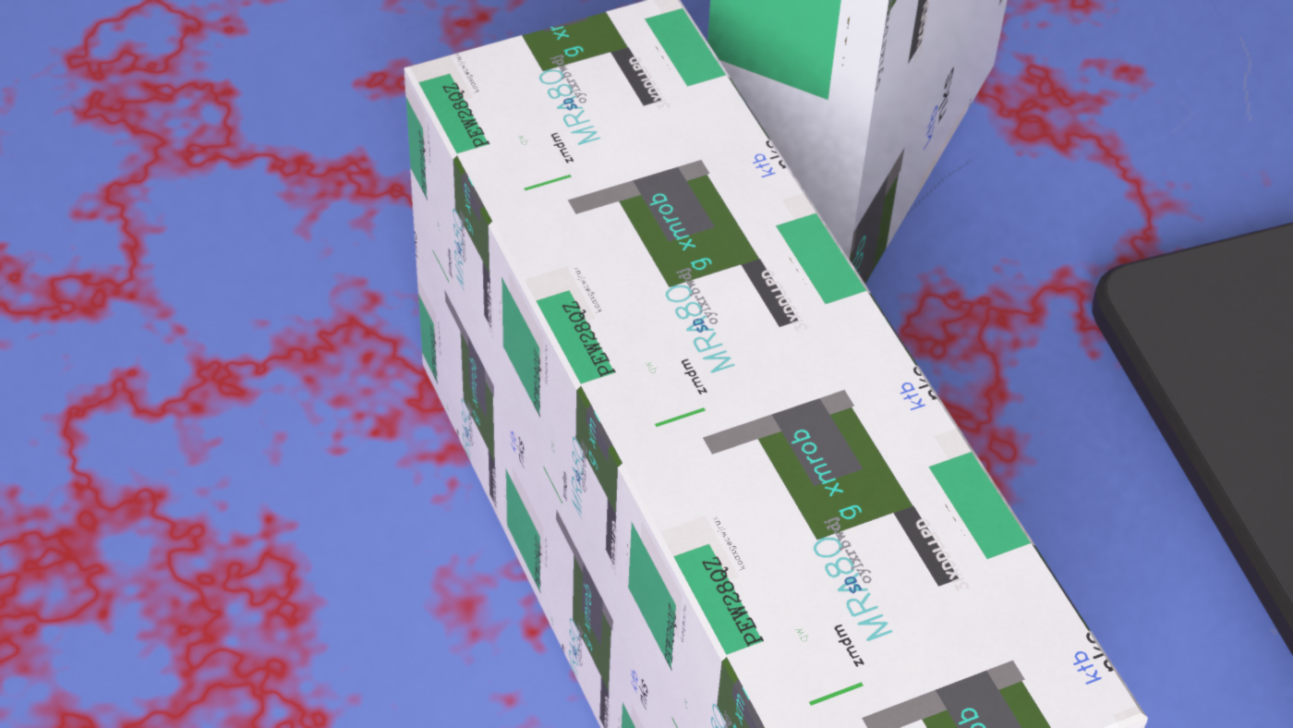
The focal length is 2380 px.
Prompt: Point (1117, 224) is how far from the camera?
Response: approx. 52.6 cm

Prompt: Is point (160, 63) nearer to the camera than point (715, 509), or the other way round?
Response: point (715, 509)

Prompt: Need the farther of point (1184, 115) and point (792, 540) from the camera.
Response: point (1184, 115)

